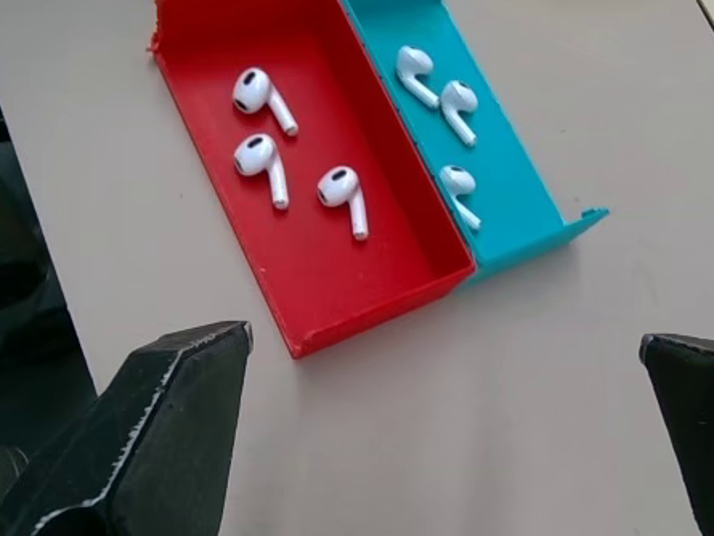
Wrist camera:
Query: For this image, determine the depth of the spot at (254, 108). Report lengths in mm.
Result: 268 mm
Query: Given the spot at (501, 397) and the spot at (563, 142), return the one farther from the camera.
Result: the spot at (563, 142)
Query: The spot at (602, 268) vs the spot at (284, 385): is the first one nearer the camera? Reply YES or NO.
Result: NO
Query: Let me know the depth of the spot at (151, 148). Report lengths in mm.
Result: 259 mm
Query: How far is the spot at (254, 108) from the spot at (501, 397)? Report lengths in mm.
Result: 157 mm
